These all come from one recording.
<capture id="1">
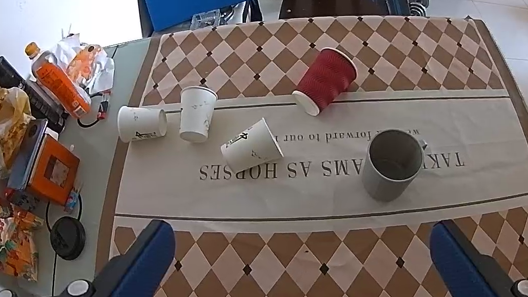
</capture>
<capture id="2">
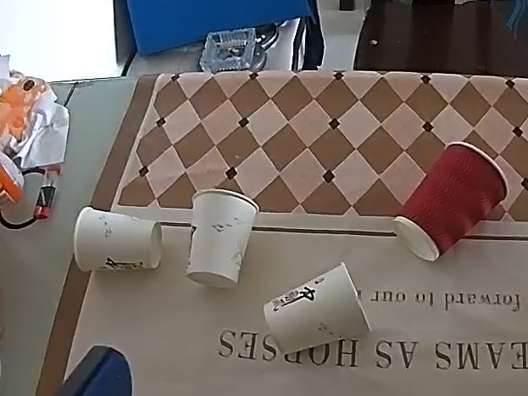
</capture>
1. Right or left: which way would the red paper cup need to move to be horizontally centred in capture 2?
Left
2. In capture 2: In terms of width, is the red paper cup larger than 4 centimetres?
Yes
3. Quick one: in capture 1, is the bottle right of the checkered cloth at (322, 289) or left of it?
Left
